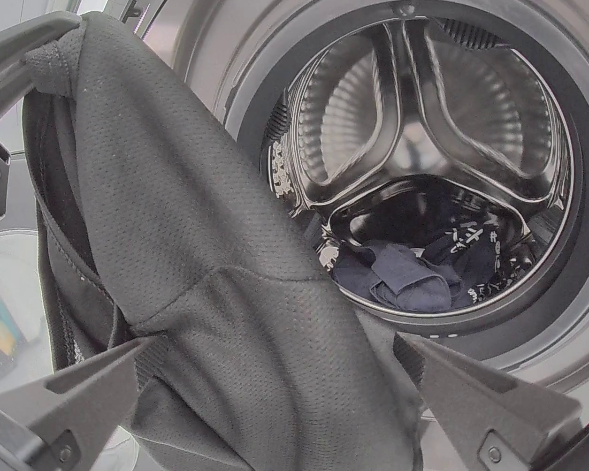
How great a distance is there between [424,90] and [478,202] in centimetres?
21.4

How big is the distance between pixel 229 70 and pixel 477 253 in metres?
0.46

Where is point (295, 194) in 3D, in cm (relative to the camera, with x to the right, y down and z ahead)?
(0.3, -9.0, 53.5)

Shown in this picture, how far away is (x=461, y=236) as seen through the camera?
41.3 cm

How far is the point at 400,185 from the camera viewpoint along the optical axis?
41.6cm

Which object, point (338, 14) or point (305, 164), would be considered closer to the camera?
point (338, 14)

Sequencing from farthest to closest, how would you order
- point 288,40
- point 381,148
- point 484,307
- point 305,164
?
point 305,164
point 381,148
point 484,307
point 288,40

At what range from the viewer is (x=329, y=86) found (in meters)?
0.42

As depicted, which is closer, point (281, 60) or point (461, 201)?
point (281, 60)

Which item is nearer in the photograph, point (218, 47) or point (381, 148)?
point (218, 47)

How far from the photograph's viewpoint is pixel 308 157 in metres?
0.51

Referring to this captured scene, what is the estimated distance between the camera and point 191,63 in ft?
0.56

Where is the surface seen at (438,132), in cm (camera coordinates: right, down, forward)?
(22.9, -15.6, 33.5)

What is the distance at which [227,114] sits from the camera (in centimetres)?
17.5

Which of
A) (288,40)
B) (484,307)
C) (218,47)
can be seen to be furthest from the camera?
(484,307)

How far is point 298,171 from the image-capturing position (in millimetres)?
528

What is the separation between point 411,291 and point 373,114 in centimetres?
29.0

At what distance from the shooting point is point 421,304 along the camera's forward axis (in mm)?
288

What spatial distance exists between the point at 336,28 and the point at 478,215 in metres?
0.43

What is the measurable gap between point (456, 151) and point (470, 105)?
0.08 metres

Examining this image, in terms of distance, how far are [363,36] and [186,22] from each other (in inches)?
13.16

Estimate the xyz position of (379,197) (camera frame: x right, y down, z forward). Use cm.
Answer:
(16.4, -7.1, 45.3)

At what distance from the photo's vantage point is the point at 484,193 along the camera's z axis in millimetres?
358
